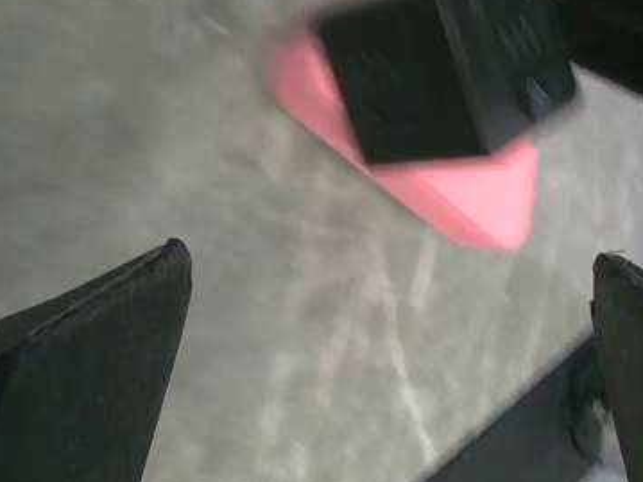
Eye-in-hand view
The left-right offset of the pink triangular plastic socket block with respect to the end effector is 2.9 cm to the right.
The pink triangular plastic socket block lies ahead of the gripper tips, along the gripper axis, by 9.5 cm.
